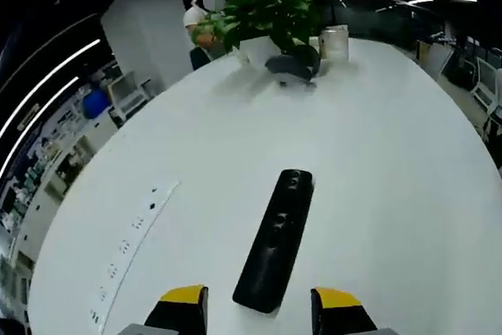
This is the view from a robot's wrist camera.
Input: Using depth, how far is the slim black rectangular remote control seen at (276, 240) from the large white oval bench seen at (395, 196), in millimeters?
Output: 147mm or so.
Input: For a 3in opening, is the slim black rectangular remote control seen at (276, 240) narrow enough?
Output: Yep
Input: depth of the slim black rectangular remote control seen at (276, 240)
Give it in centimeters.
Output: The depth is 17.2cm.
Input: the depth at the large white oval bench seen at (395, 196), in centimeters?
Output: 17.9cm or so.
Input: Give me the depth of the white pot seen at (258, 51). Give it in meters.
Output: The depth is 0.417m.
